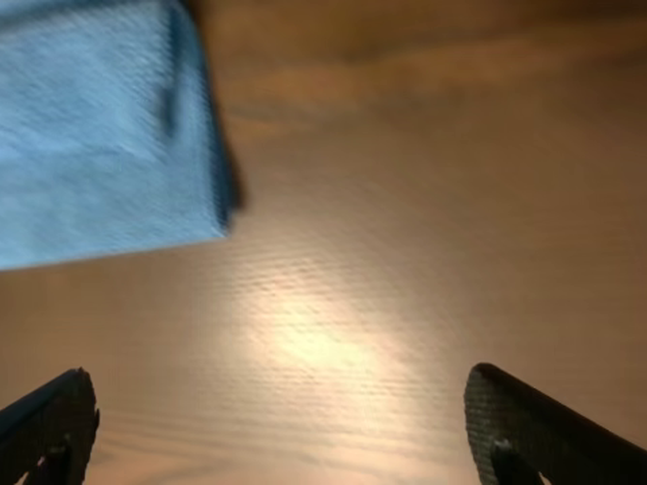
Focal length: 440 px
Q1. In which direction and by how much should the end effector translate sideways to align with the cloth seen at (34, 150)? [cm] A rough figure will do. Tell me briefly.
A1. 12 centimeters to the left, approximately.

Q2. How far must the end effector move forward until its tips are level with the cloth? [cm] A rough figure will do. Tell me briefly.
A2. Approx. 14 centimeters.

